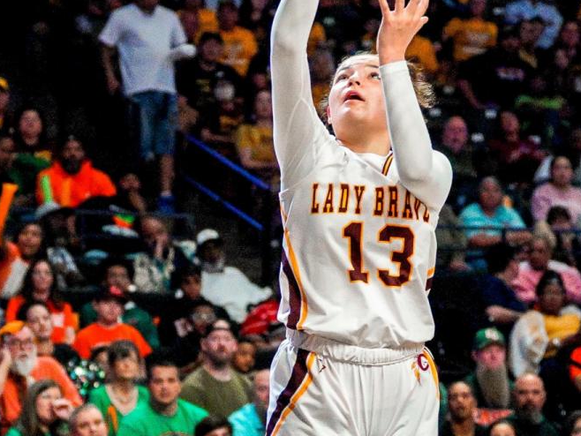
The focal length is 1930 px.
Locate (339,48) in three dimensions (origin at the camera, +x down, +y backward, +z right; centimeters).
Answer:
(-163, -1859, 47)

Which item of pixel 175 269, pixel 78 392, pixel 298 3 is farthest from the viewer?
pixel 175 269

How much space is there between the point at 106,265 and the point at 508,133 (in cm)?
469

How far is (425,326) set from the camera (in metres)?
5.36

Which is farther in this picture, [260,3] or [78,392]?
[260,3]

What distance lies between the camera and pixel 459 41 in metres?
19.7

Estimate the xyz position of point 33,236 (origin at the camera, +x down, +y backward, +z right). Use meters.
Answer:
(0.14, -14.11, -1.86)

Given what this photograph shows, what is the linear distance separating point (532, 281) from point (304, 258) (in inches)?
408

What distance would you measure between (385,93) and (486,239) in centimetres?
1107

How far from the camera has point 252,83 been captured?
1775cm

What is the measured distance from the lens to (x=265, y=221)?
16.3 meters

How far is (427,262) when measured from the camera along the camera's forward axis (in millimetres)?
5379

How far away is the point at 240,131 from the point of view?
683 inches

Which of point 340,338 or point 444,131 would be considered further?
point 444,131

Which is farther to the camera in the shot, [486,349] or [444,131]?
[444,131]

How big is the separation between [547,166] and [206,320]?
16.4 feet

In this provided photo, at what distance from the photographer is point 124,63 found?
57.1 ft

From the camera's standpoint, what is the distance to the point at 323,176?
17.5ft

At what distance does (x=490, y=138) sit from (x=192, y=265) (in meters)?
4.52

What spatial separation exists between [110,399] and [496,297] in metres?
4.10

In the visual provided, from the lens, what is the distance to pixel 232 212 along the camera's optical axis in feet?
57.1

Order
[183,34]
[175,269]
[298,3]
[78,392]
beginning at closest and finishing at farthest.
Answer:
[298,3] < [78,392] < [175,269] < [183,34]

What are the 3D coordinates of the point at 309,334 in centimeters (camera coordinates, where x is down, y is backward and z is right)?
(32, -527, 5)
